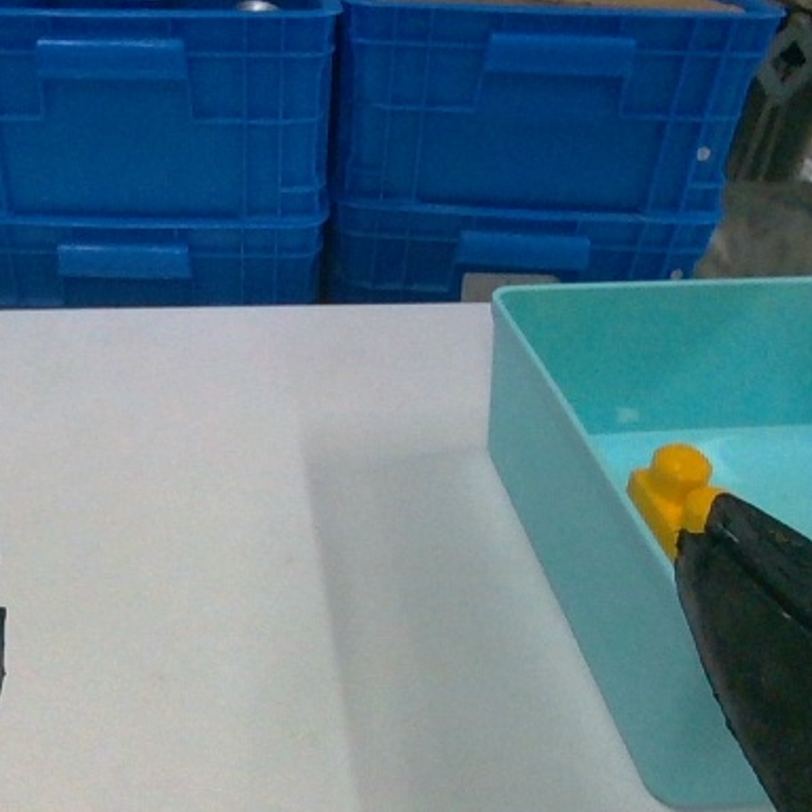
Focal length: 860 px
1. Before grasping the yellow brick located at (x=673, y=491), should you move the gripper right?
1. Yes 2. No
1. Yes
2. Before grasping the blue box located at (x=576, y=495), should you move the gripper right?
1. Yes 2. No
1. Yes
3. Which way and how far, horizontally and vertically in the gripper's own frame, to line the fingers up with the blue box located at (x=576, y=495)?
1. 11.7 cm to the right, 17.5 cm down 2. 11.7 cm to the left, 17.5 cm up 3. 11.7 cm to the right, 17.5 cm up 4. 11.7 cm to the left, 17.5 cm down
1. 11.7 cm to the right, 17.5 cm down
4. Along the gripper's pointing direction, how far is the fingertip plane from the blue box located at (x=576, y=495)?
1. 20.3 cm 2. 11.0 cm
1. 20.3 cm
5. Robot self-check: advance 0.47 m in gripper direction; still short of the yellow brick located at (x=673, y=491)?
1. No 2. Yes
1. No
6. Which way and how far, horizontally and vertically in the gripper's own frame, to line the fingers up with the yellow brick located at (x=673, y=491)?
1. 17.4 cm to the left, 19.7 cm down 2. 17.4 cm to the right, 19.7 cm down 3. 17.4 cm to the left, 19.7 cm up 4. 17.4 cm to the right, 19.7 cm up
2. 17.4 cm to the right, 19.7 cm down
